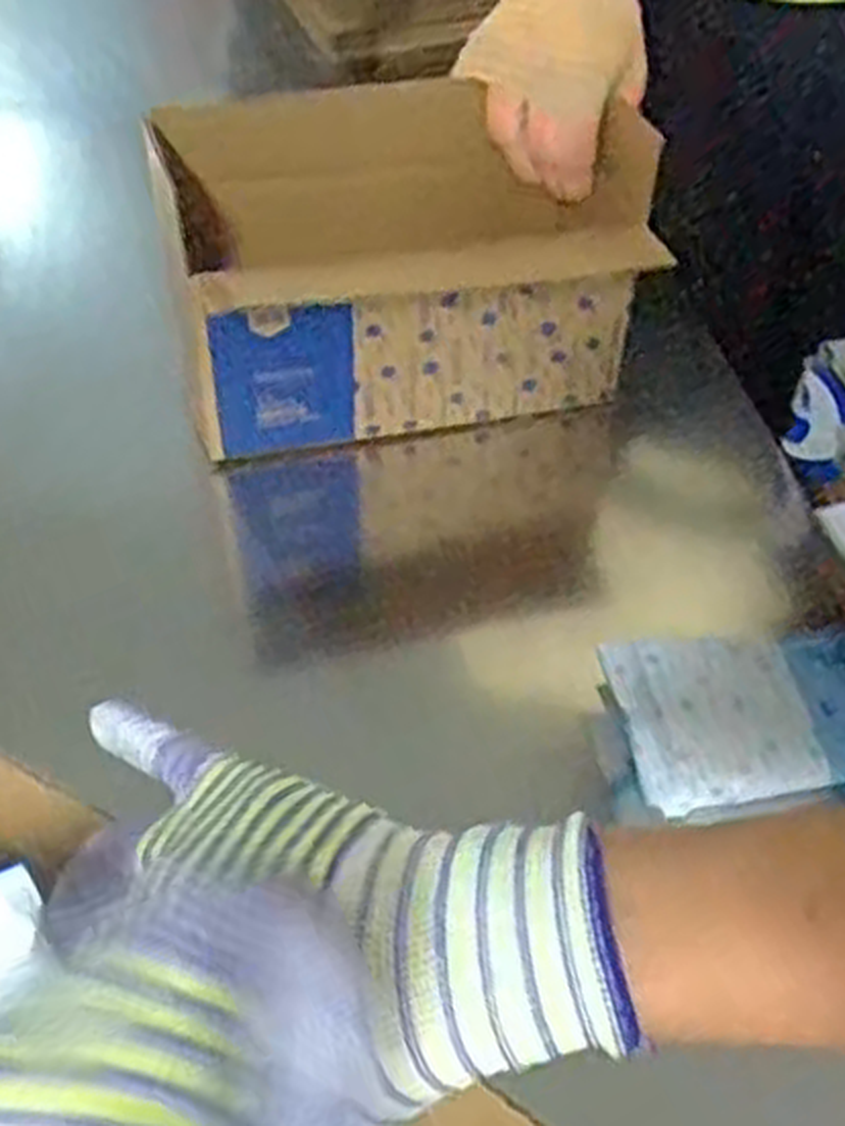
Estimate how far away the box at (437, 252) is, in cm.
67.7
